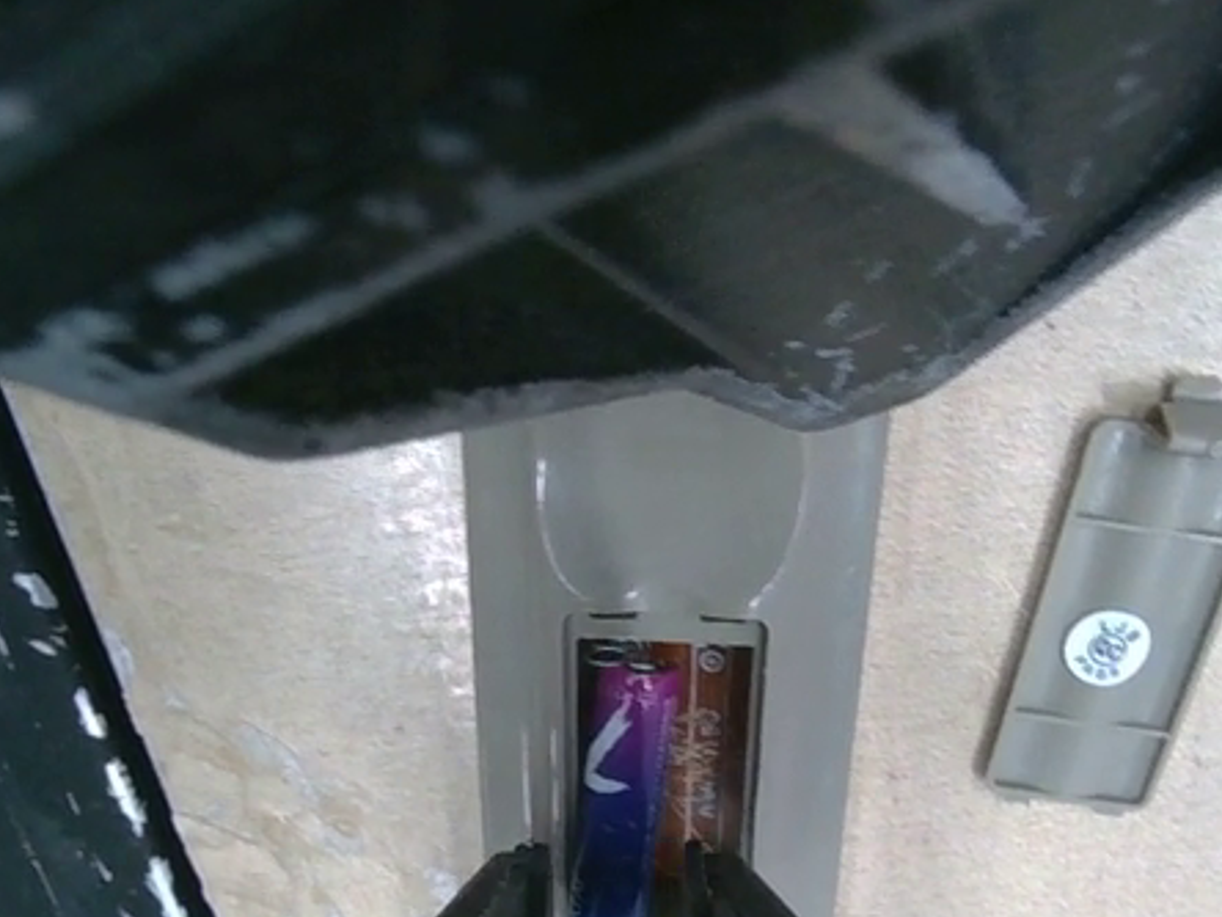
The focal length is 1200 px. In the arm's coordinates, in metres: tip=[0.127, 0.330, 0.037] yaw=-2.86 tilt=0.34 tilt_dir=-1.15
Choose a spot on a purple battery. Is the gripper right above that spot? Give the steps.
Purple battery: at (631, 717)
Going straight down, the gripper lands at: (617, 828)
Gap right in the image ≈ 0.001 m
Gap up in the image ≈ 0.015 m
Image right, in the arm's axes = (cos(yaw), sin(yaw)) = (cos(-2.86), sin(-2.86)) = (-0.961, -0.278)
Image up, in the arm's axes = (-sin(yaw), cos(yaw)) = (0.278, -0.961)
Move = gap right * image right + gap up * image up = 0.001 * (-0.961, -0.278) + 0.015 * (0.278, -0.961) = (0.003, -0.015) m
New position = tip + move = (0.127, 0.330) + (0.003, -0.015) = (0.130, 0.315) m
Length of the move = sqrt(0.003^2 + (-0.015)^2) = 0.015 m
Lined up (within 0.02 m)? 0.015 < 0.02, so yes
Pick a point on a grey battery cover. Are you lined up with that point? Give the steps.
Grey battery cover: at (1173, 475)
Going straight down, the gripper lands at: (617, 828)
Gap right in the image ≈ 0.068 m
Gap up in the image ≈ 0.040 m
Image right, in the arm's axes = (cos(yaw), sin(yaw)) = (cos(-2.86), sin(-2.86)) = (-0.961, -0.278)
Image up, in the arm's axes = (-sin(yaw), cos(yaw)) = (0.278, -0.961)
Move = gap right * image right + gap up * image up = 0.068 * (-0.961, -0.278) + 0.040 * (0.278, -0.961) = (-0.054, -0.057) m
New position = tip + move = (0.127, 0.330) + (-0.054, -0.057) = (0.073, 0.273) m
Length of the move = sqrt((-0.054)^2 + (-0.057)^2) = 0.079 m
Lined up (within 0.02 m)? 0.079 >= 0.02, so no
